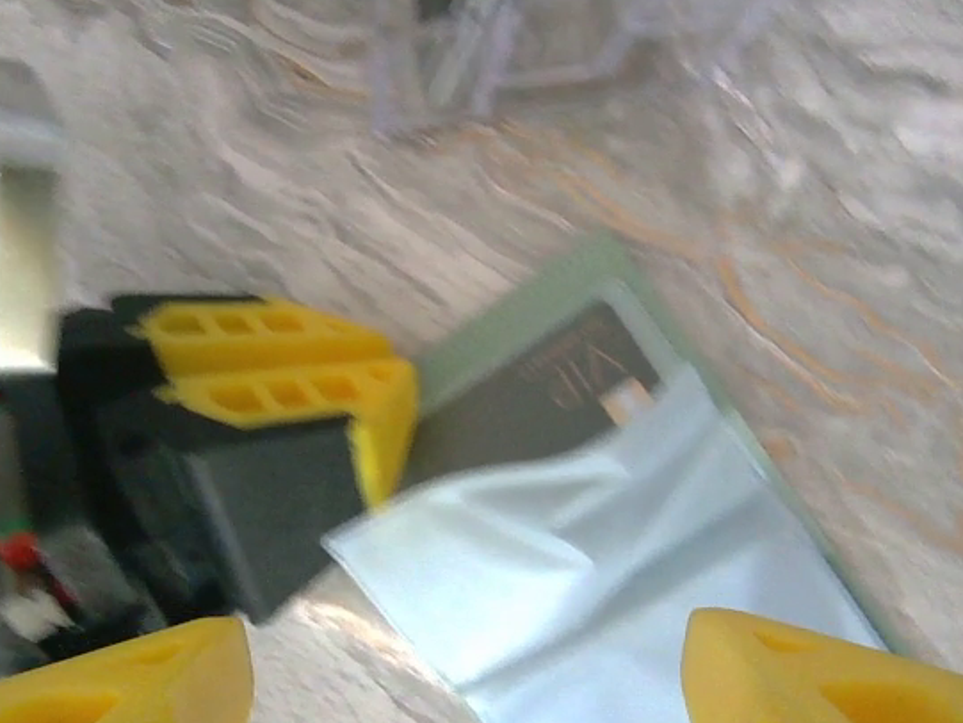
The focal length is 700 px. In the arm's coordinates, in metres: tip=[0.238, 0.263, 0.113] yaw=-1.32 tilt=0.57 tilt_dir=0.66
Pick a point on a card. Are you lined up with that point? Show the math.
Card: at (538, 401)
Spot straight below the gripper: (548, 548)
Error right in the image ~ -0.004 m
Error up in the image ~ 0.038 m
Image right, in the arm's axes = (cos(yaw), sin(yaw)) = (cos(-1.32), sin(-1.32)) = (0.248, -0.969)
Image up, in the arm's axes = (-sin(yaw), cos(yaw)) = (0.969, 0.248)
Move = error right * image right + error up * image up = -0.004 * (0.248, -0.969) + 0.038 * (0.969, 0.248) = (0.036, 0.013) m
New position = tip + move = (0.238, 0.263) + (0.036, 0.013) = (0.274, 0.276) m
Length of the move = sqrt(0.036**2 + 0.013**2) = 0.038 m
Lined up (within 0.02 m)? 0.038 >= 0.02, so no
